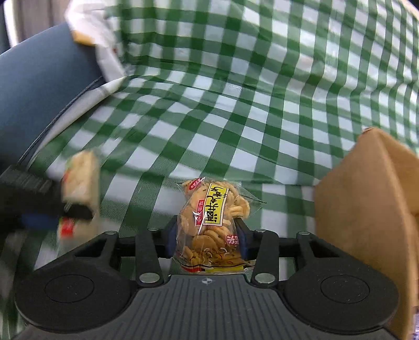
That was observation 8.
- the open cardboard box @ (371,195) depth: 128mm.
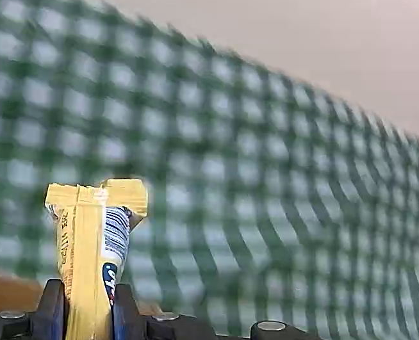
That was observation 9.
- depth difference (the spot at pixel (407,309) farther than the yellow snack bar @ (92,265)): 876mm.
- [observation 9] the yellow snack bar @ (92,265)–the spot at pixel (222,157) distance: 661mm.
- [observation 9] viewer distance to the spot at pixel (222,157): 792mm.
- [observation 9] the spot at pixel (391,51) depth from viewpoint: 1169mm.
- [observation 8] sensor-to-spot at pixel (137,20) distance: 281mm.
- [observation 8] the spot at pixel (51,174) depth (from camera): 206mm.
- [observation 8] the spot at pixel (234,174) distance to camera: 251mm.
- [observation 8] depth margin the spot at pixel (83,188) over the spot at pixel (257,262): 108mm.
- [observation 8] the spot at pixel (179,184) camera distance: 233mm.
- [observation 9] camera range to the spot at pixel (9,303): 383mm.
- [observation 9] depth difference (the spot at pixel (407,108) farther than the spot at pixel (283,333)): 1139mm.
